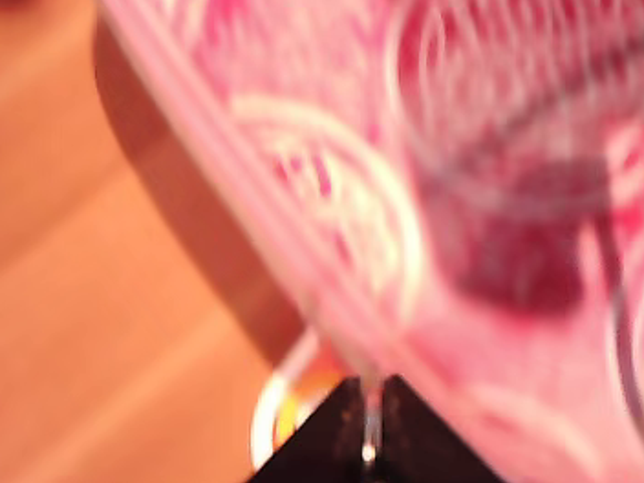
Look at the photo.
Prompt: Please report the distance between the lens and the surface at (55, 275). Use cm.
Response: 22.7 cm.

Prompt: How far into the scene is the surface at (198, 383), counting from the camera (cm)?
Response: 21.7 cm.

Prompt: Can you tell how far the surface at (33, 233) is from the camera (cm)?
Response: 23.0 cm.

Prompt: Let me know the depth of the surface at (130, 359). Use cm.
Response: 22.0 cm.

